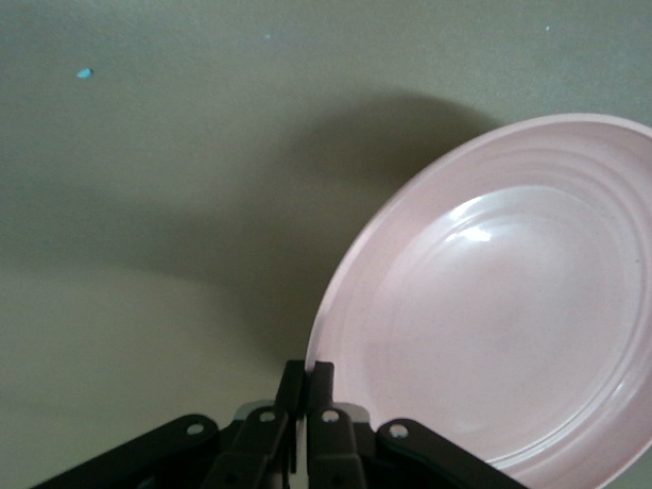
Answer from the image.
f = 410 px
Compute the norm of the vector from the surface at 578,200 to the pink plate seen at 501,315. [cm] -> 5.9 cm
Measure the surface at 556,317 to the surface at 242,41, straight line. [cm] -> 20.1 cm
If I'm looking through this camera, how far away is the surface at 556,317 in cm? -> 18.6 cm
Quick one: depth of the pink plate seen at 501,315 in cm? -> 18.4 cm
